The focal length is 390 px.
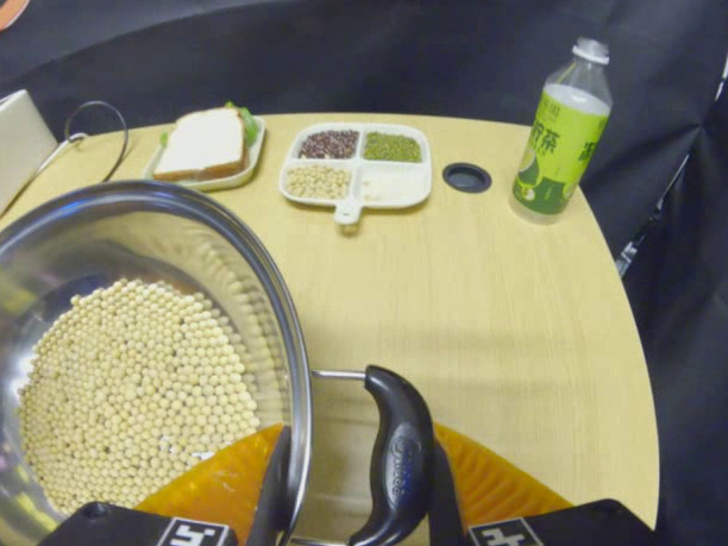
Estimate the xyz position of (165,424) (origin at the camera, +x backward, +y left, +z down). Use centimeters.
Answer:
(-16.8, 10.4, 9.1)

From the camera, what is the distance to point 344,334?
0.30 metres

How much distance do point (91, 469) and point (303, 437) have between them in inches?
5.98

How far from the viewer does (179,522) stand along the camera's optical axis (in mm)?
60

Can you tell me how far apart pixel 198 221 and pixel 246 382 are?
0.311 feet

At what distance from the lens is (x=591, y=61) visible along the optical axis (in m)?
0.22

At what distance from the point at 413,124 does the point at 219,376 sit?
1.481 feet

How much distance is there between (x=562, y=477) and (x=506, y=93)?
0.64 metres

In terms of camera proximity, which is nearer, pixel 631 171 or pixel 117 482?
pixel 117 482

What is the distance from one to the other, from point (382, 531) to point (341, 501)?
5.65 inches

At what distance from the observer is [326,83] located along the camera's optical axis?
22.52 inches

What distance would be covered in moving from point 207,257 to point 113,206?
0.07m

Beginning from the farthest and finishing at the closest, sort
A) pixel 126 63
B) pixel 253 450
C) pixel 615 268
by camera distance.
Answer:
pixel 126 63 → pixel 615 268 → pixel 253 450

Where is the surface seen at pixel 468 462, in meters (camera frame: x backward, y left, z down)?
(-0.104, -0.033, 0.067)

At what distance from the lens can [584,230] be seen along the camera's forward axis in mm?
364

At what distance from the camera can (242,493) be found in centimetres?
8.5

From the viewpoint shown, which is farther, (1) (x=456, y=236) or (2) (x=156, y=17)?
(2) (x=156, y=17)

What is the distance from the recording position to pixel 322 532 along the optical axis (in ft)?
0.64

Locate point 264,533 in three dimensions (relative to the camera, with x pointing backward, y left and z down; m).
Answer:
(-0.067, 0.022, 0.069)

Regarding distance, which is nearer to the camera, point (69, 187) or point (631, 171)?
point (69, 187)

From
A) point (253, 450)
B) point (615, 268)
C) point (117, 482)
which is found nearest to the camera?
point (253, 450)

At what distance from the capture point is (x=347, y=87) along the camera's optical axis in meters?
0.58

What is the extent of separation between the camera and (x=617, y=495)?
0.20 m
